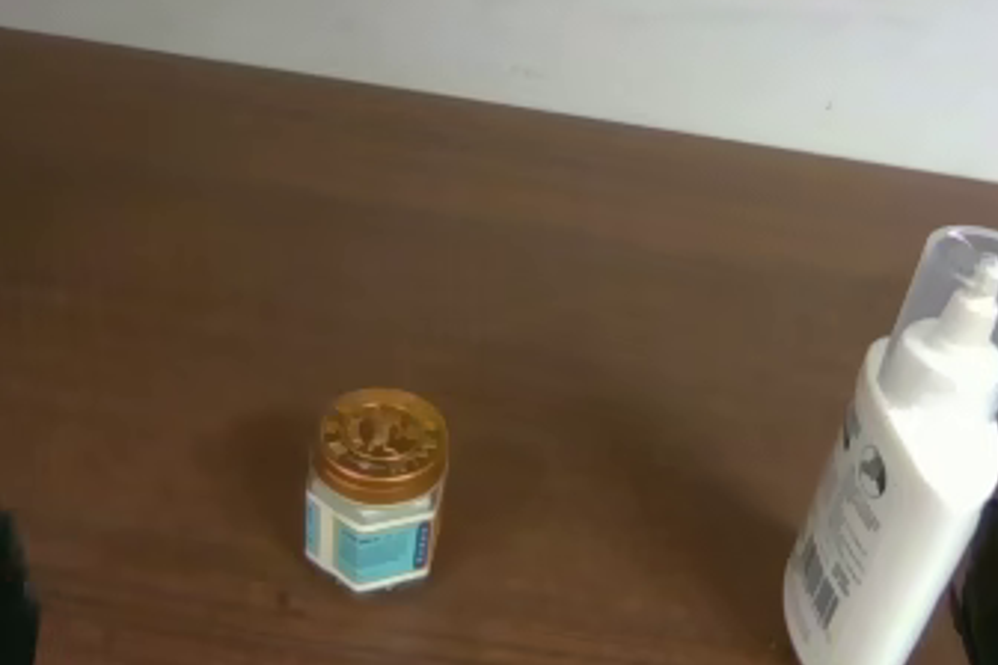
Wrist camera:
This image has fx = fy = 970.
The small gold-lidded jar is approximately 1.5 inches in width.
Between the small gold-lidded jar and the white bottle, the lens is nearest to the white bottle.
In the real world, the longest dimension of the small gold-lidded jar is about 2.4 inches.
